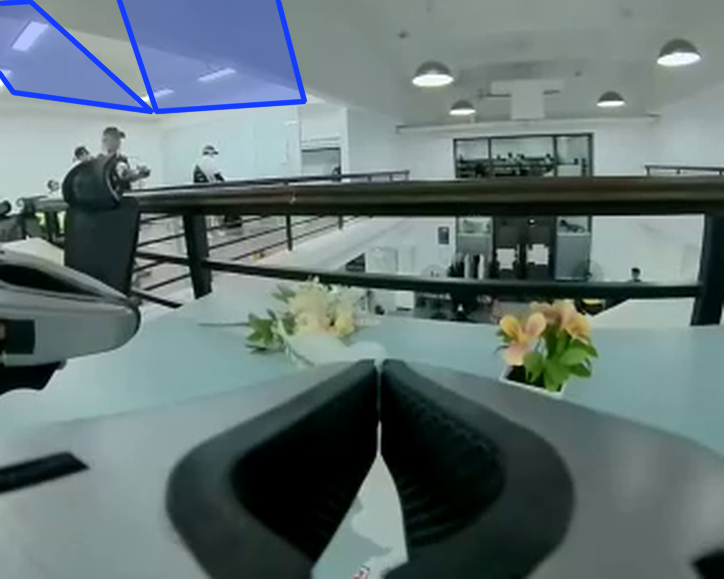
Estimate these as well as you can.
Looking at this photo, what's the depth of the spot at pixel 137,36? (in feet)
Approx. 6.5 feet
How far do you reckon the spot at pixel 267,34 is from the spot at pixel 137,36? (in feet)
Approx. 4.9 feet
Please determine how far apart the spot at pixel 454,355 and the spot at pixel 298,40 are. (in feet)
Approx. 14.1 feet
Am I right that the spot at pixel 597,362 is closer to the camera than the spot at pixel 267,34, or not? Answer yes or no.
Yes
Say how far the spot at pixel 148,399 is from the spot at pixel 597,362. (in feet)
Approx. 2.1 feet
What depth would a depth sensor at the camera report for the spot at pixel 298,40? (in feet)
Approx. 10.9 feet
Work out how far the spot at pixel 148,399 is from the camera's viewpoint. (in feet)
Approx. 1.4 feet
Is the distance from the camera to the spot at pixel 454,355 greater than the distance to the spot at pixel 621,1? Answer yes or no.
No
